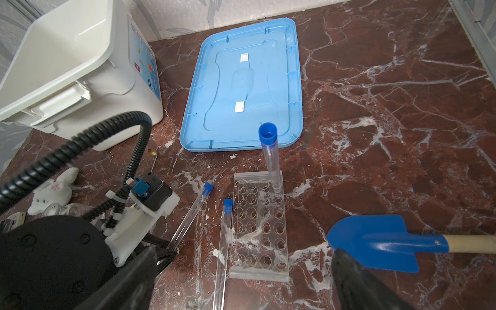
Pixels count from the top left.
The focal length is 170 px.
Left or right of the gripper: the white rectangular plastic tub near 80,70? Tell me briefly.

Pretty sure it's left.

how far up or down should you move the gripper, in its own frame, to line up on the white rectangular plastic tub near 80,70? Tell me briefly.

It's 3.1 inches up.

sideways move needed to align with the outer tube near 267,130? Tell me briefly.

0.9 inches to the right, roughly.

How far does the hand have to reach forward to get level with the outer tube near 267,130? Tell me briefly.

Roughly 3.1 inches.

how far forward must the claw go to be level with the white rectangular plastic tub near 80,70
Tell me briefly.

Around 8.9 inches forward.

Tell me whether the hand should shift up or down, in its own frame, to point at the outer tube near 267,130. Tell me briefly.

It's up in the gripper's frame.

